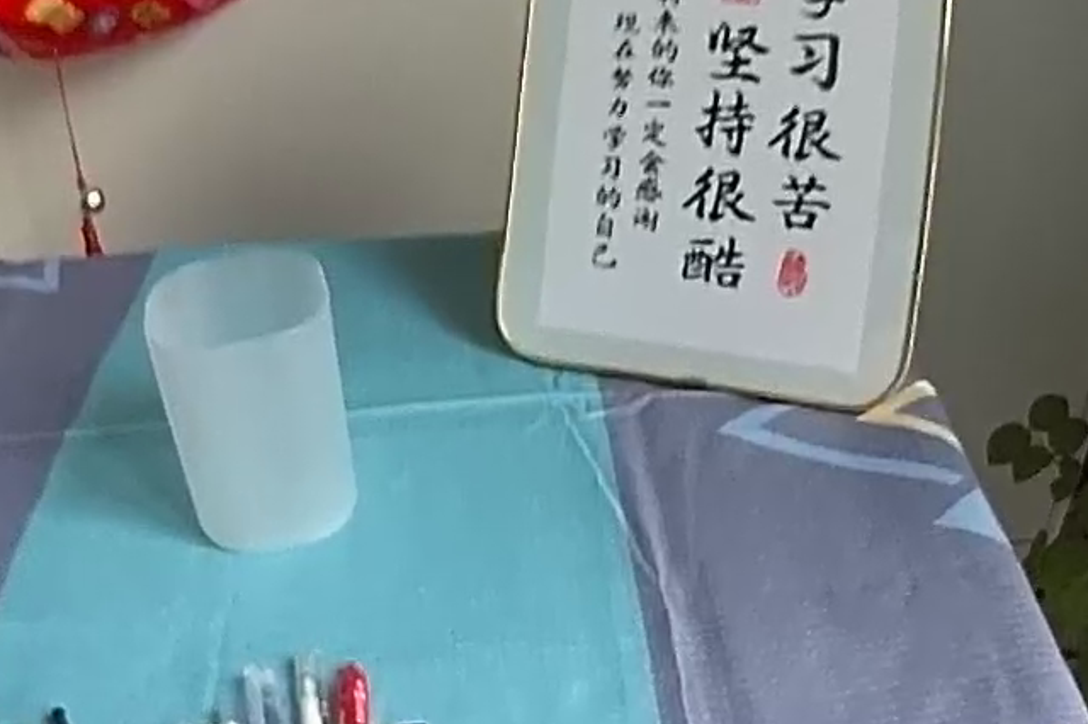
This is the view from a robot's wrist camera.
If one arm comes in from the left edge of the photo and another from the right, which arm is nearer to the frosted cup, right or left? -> left
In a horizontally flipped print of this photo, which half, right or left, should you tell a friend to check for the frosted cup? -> right
